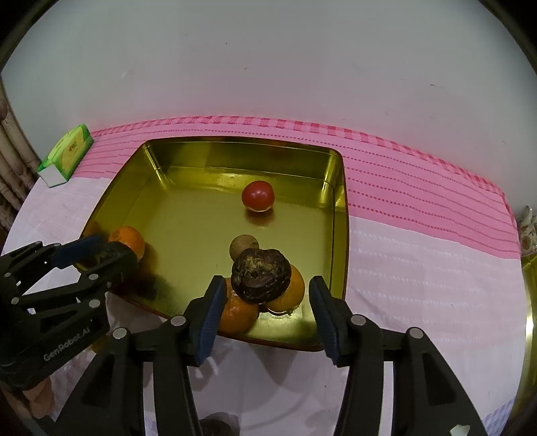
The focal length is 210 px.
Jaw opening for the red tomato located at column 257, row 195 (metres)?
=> 0.031m
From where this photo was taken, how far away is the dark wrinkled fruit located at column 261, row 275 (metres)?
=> 0.114m
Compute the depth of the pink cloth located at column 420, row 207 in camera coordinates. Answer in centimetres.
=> 20.5cm
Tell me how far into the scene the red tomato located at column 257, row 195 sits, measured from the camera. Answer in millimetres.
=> 187mm
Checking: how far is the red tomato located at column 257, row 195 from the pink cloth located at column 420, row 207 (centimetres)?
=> 19.9cm
